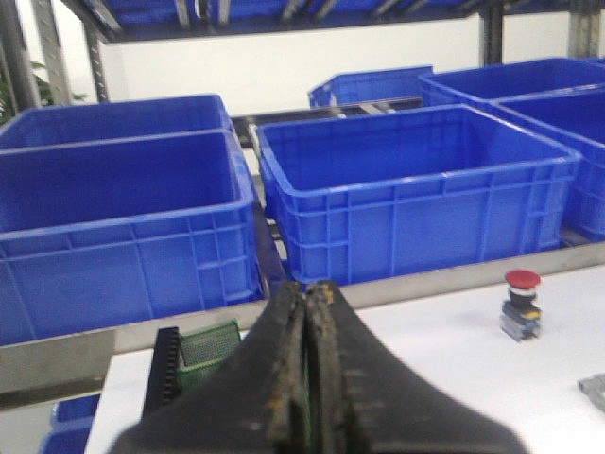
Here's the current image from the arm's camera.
Please tell me the depth of the spot at (270, 439) as seen from the camera. [cm] No need to be exact. Don't use digits.
Answer:
five centimetres
how far past the spot at (341, 310) is the spot at (509, 197), depth-wise
[cm] No need to be exact. Don't use digits.
Answer:
fifty-five centimetres
What's the depth to the spot at (127, 260)? [cm] No need to be exact. Don't use digits.
Answer:
fifty-five centimetres
How far are the spot at (341, 310) and the spot at (127, 260) from each other? [cm] No need to be exact. Don't use digits.
Answer:
fifty-one centimetres
What's the camera depth reading for the spot at (591, 362)? [cm] No need to be exact. Don't use digits.
Answer:
fifty-one centimetres
